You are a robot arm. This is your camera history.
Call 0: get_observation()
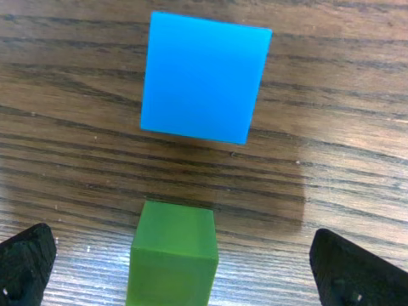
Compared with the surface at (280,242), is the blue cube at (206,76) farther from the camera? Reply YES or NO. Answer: NO
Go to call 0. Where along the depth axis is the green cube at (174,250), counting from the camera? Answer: 7.9 centimetres
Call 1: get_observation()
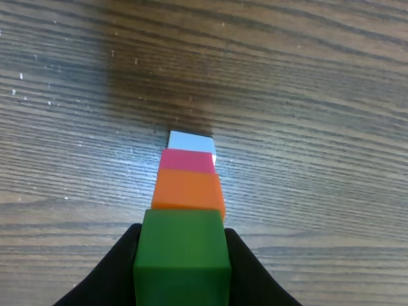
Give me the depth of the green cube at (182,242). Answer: 8.1 centimetres
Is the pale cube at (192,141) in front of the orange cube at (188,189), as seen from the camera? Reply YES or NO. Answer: NO
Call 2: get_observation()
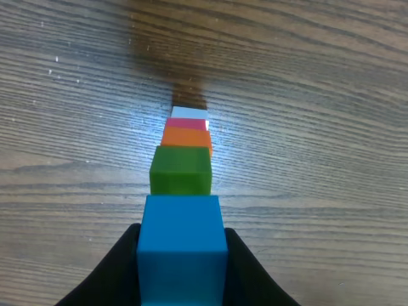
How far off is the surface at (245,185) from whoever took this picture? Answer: 23.6 centimetres
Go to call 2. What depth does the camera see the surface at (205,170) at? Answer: 11.3 centimetres
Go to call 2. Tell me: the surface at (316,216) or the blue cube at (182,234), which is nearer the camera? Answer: the blue cube at (182,234)
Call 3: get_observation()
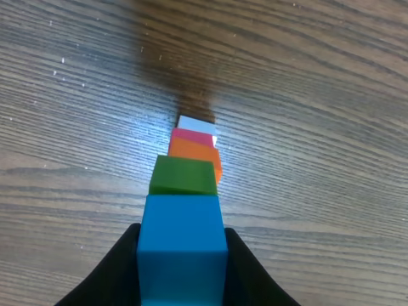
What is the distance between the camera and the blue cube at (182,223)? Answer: 8.6 centimetres
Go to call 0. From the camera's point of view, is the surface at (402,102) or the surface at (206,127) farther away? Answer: the surface at (402,102)
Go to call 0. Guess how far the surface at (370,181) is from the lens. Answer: 10.3 centimetres
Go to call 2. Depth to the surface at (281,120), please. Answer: 21.4 centimetres
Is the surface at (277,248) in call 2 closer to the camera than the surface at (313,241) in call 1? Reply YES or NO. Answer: NO
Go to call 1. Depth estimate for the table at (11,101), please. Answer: 15.1 centimetres
